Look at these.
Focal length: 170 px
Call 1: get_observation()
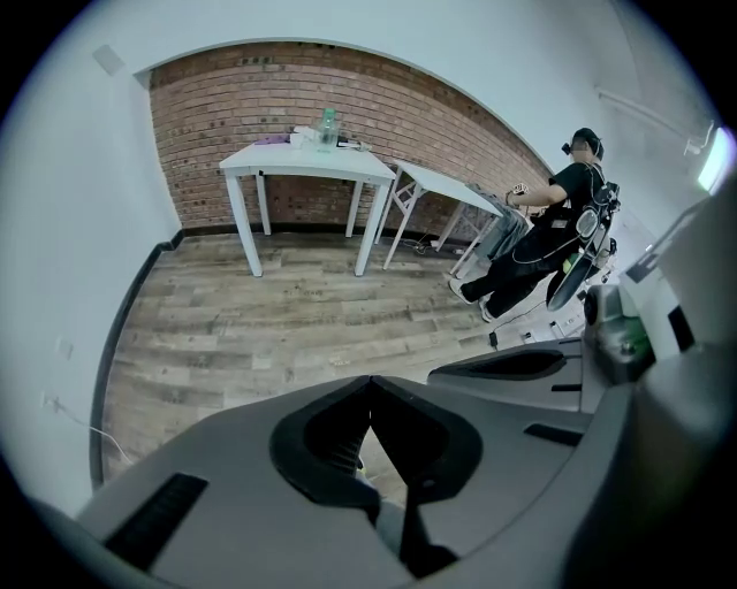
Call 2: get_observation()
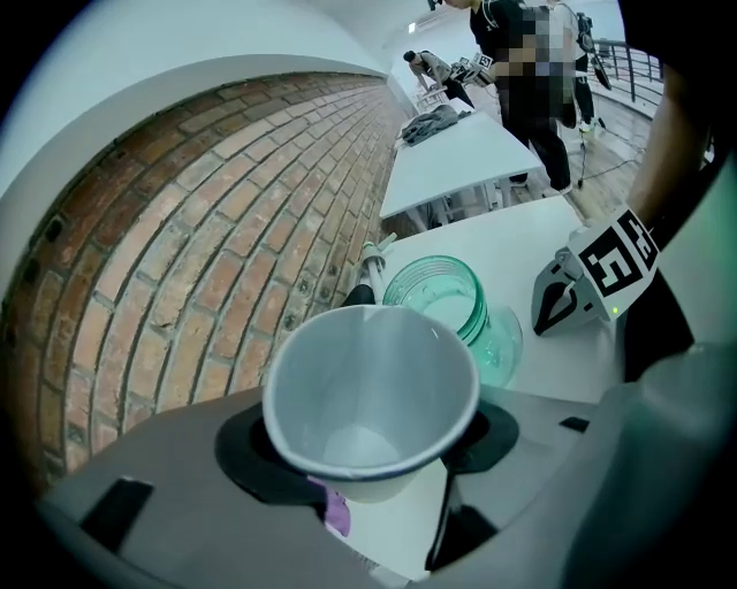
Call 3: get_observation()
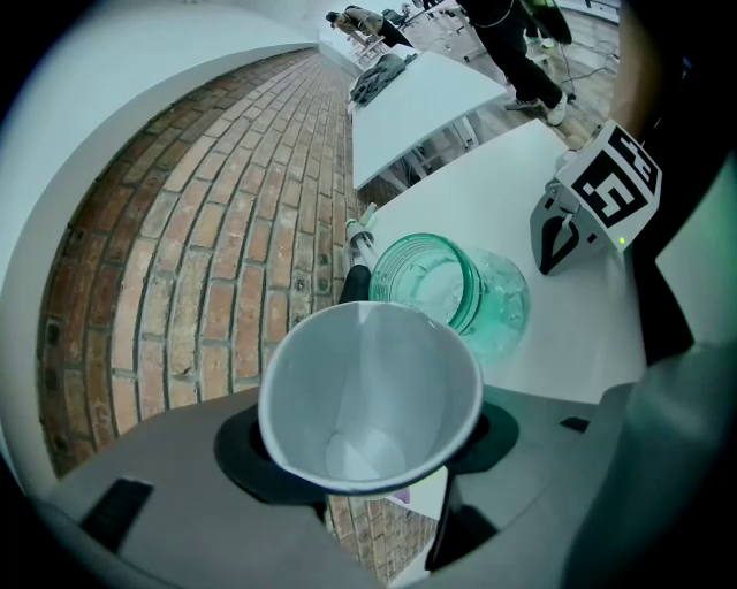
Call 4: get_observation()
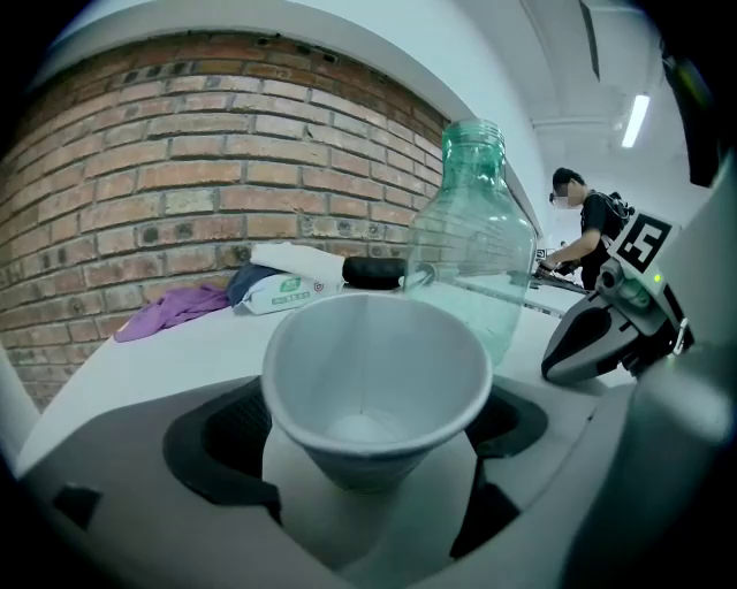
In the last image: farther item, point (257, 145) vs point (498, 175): point (257, 145)
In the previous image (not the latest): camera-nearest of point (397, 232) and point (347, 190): point (397, 232)
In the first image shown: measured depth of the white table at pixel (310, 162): 623 mm
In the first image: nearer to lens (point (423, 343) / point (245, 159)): point (245, 159)
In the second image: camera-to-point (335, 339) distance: 99 mm
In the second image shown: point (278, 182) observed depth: 377 mm
